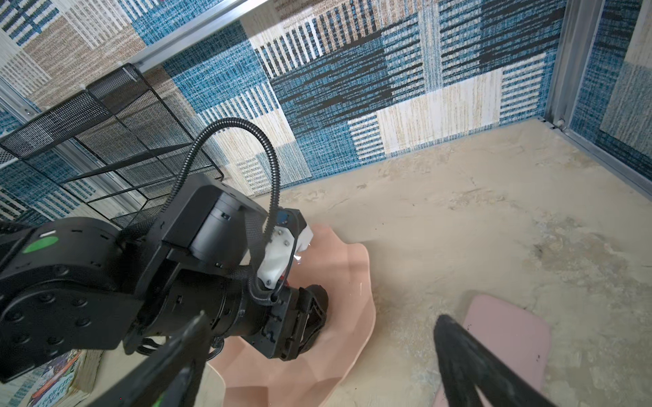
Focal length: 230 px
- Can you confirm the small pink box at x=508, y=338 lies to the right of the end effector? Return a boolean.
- true
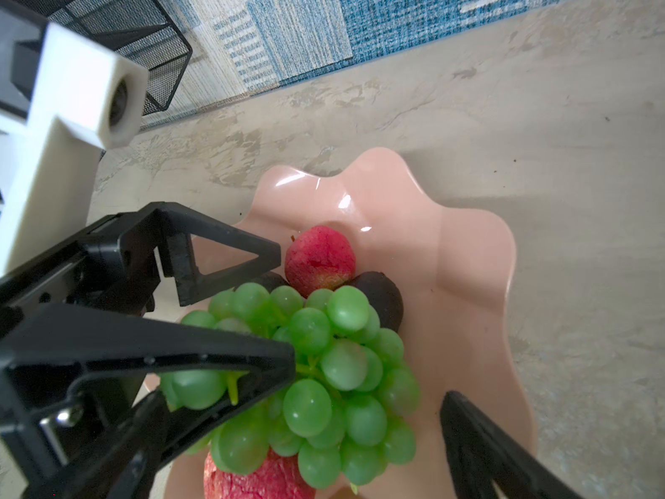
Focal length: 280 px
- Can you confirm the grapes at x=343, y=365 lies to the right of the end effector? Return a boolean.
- true
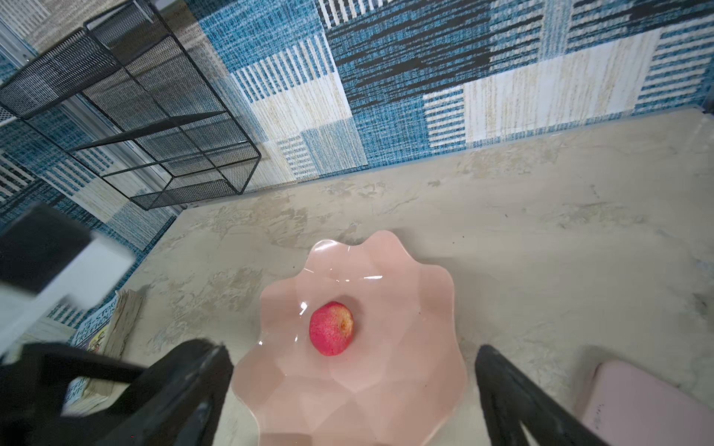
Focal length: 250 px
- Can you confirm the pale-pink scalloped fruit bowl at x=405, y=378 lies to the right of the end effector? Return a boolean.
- true
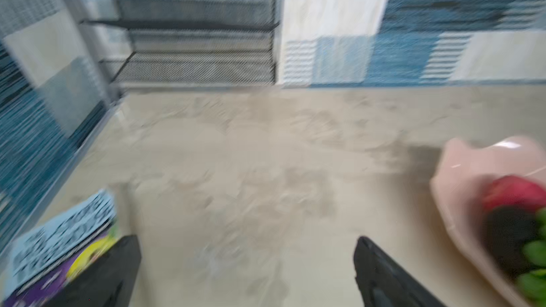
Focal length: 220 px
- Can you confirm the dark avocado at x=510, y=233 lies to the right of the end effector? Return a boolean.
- true
